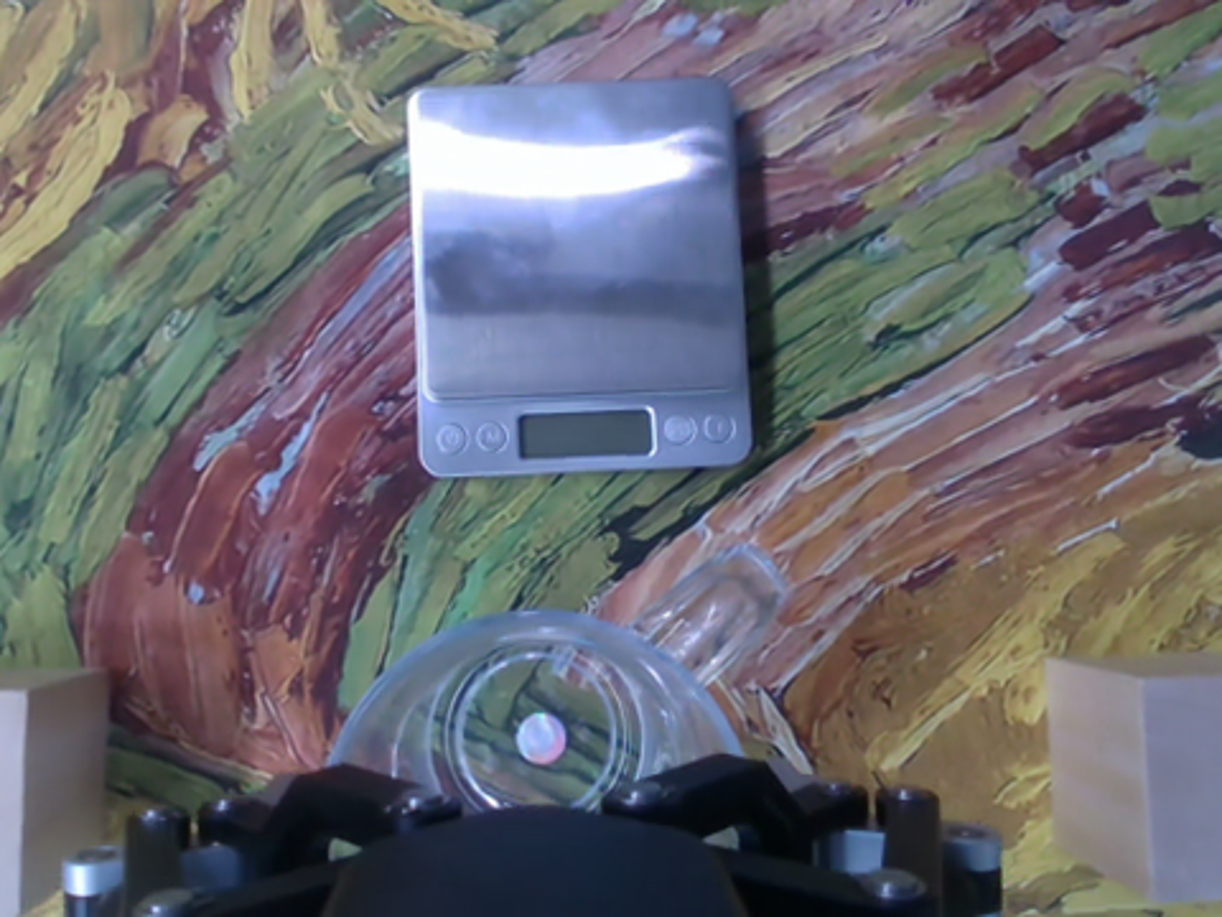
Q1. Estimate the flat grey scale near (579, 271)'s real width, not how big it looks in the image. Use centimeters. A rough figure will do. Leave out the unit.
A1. 11

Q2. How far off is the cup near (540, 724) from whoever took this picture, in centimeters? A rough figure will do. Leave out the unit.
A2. 36

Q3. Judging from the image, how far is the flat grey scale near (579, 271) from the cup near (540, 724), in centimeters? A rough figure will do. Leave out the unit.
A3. 14

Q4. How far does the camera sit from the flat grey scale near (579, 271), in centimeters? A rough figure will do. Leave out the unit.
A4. 37

